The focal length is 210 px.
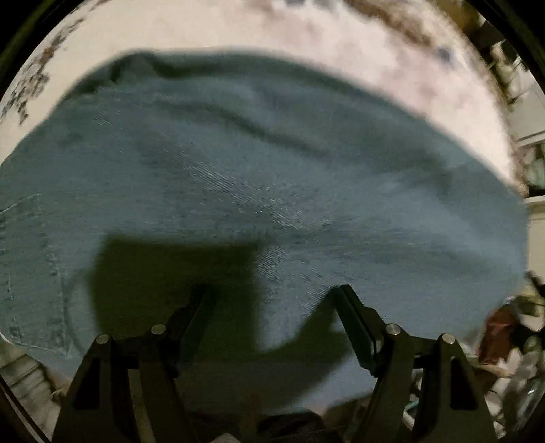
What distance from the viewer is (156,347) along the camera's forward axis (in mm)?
57

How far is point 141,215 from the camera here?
106 mm

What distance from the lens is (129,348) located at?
54 millimetres

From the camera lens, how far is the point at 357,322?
0.083 m

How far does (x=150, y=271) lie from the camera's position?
10.3cm

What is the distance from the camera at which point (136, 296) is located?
0.324 feet
